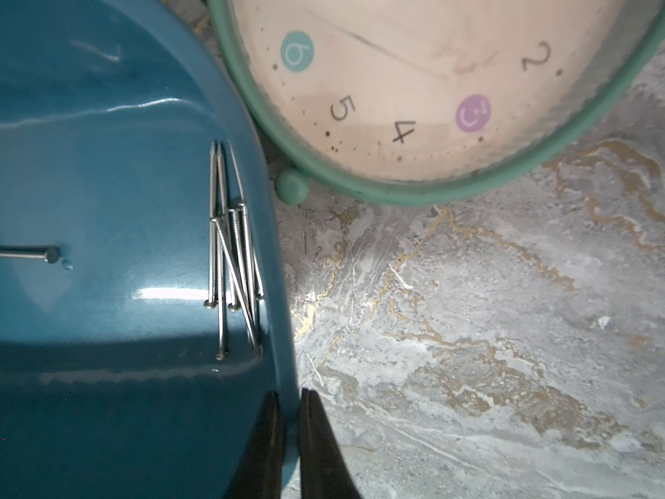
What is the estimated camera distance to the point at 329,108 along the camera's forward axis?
0.309 feet

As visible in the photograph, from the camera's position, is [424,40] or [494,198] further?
[494,198]

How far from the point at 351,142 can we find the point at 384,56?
0.083 ft

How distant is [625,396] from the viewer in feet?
0.57

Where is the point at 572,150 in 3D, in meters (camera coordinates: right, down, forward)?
(0.100, -0.039, 0.132)

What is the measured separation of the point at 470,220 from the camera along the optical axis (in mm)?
139

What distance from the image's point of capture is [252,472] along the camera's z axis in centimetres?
5.6

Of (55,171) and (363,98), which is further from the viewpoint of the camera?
(55,171)

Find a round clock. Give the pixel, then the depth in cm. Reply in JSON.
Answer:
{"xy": [428, 86], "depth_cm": 9.4}

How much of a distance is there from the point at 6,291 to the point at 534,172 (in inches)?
10.79

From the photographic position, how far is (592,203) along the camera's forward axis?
0.455ft

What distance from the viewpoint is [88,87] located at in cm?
10.4

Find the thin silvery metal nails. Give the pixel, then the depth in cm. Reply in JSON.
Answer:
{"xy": [232, 259], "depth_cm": 13.4}

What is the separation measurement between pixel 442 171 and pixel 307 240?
0.214 ft

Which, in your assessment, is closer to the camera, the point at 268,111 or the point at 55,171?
the point at 268,111

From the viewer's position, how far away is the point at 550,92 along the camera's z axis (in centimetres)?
9.4

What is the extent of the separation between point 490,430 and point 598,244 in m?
0.11

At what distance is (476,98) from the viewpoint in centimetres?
9.5

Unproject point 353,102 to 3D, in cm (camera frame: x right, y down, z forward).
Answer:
(0.6, -4.6, 9.4)
